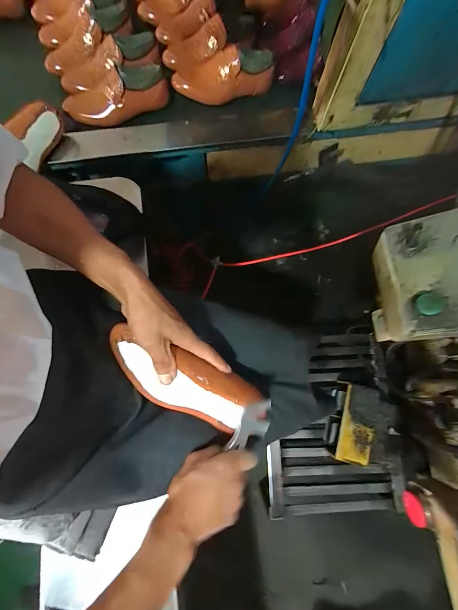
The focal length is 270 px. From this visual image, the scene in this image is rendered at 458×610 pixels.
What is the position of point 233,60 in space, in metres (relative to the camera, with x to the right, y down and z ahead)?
(0.010, -0.581, 0.649)

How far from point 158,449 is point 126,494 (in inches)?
2.74

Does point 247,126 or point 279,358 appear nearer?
point 279,358

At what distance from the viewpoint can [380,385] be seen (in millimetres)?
981

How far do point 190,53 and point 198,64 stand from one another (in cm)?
8.9

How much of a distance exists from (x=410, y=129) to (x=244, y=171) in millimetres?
457

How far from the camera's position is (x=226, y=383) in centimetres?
39.9

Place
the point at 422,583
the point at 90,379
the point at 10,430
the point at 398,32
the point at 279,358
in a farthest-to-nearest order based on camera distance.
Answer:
the point at 422,583
the point at 398,32
the point at 279,358
the point at 90,379
the point at 10,430

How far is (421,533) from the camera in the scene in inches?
41.81

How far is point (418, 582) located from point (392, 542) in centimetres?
11.9

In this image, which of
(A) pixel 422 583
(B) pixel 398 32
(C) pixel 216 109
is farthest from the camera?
(A) pixel 422 583

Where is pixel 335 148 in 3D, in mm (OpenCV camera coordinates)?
(291, -428, 746)

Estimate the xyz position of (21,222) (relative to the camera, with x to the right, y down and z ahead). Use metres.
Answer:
(-0.257, -0.102, 0.339)

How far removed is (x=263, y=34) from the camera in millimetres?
697

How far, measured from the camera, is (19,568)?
0.476m

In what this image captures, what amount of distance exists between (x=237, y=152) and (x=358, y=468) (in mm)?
1077

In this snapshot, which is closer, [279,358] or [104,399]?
[104,399]

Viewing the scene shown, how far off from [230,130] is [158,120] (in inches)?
7.26

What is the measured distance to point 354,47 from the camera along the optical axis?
21.77 inches

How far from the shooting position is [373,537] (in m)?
1.109

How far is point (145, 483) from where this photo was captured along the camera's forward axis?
380mm

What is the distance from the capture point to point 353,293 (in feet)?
4.321
